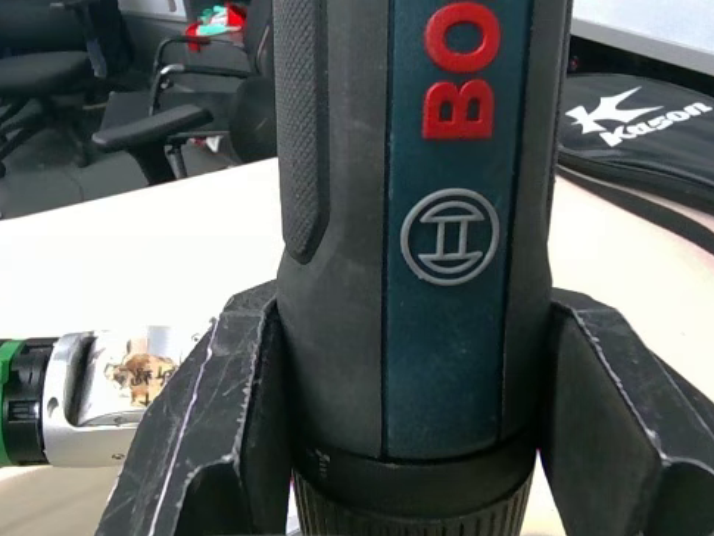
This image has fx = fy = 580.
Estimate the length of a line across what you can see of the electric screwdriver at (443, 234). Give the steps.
Real size ≈ 3.3 cm
Endpoints: (283, 234), (546, 234)
Size in pixels = 546 − 283 = 263 px
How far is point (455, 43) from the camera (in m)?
0.06
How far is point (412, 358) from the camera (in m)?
0.07
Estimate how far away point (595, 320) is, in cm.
7.3
